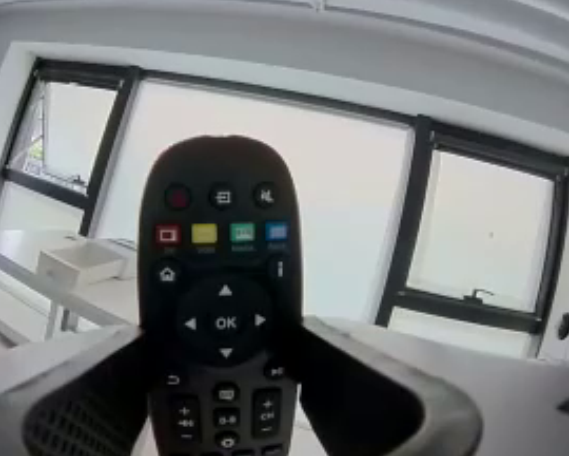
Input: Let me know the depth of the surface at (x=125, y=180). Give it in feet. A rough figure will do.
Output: 6 feet
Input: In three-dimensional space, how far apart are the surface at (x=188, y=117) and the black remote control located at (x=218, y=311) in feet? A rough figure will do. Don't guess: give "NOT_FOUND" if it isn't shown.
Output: 6 feet
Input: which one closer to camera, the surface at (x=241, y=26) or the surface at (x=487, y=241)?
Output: the surface at (x=241, y=26)
